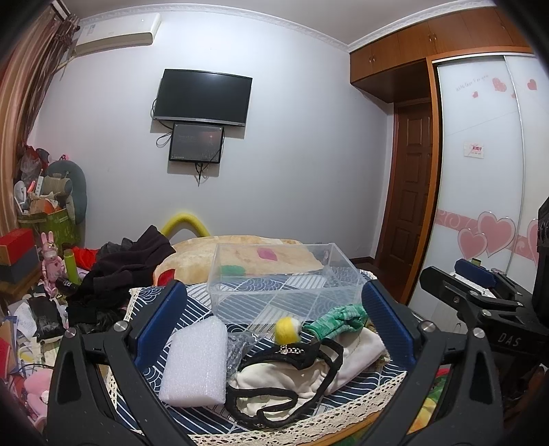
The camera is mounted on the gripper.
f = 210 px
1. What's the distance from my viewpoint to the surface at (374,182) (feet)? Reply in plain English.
Roughly 7.2ft.
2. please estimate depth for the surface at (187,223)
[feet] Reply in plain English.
The surface at (187,223) sits about 5.1ft away.
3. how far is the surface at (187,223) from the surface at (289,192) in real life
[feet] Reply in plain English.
My estimate is 3.0ft.
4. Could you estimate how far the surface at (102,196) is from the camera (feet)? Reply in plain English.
Estimated at 4.1ft.
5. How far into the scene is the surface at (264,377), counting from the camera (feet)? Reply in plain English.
Roughly 0.6ft.
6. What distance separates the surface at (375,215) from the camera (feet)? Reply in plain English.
Maybe 7.6ft.
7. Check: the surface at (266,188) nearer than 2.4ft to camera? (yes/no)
no
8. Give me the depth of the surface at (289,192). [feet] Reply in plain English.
It's 6.0ft away.
